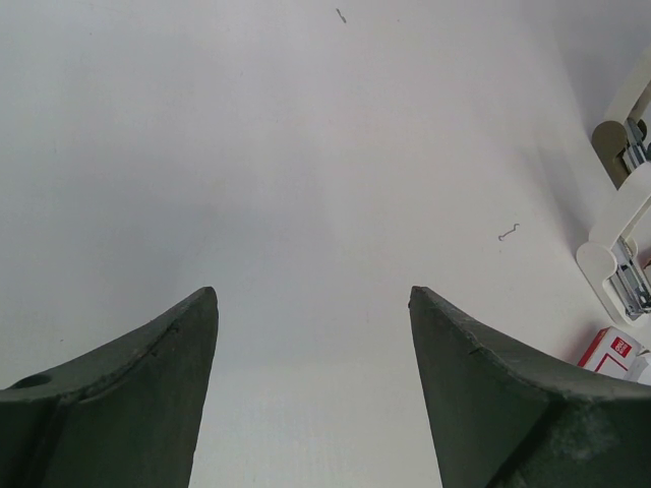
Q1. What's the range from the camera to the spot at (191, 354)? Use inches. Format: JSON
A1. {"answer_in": 4.5}

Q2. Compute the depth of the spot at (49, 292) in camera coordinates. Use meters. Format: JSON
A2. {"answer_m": 0.197}

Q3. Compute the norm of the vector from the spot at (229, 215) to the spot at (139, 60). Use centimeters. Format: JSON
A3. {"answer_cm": 10.6}

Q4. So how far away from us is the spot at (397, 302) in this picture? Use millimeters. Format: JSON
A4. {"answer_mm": 249}

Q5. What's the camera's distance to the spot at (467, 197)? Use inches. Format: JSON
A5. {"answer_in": 11.4}

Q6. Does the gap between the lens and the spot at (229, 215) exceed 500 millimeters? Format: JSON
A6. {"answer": false}

